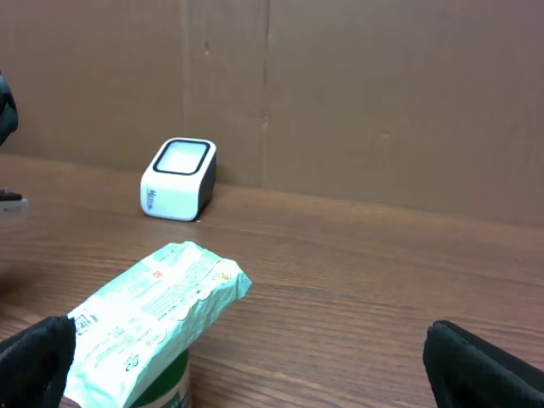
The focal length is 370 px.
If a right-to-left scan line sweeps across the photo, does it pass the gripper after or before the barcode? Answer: Before
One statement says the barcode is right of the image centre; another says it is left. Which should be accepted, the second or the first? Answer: The second
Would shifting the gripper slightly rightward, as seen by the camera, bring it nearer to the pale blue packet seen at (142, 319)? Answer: No
